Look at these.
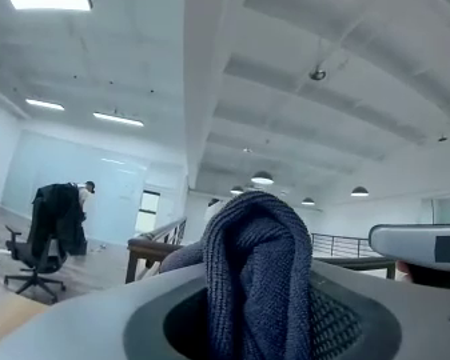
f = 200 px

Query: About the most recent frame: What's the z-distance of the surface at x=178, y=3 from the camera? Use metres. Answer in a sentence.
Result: I'd say 2.07 metres.
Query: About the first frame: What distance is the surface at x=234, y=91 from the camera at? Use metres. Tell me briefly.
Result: About 3.68 metres.
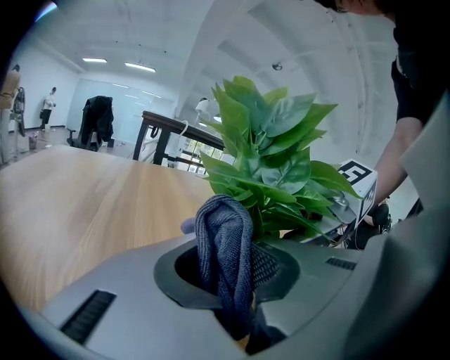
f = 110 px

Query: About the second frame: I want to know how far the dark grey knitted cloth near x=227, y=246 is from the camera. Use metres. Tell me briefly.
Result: Looks like 0.08 metres.
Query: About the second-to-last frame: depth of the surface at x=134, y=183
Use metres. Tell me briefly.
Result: Around 4.84 metres.
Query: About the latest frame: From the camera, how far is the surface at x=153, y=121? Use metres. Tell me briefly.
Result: Roughly 0.54 metres.
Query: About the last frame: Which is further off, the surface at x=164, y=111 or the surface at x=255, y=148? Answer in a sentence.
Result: The more distant is the surface at x=164, y=111.
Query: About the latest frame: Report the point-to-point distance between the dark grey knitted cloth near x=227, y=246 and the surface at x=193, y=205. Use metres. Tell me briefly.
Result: Looks like 0.26 metres.
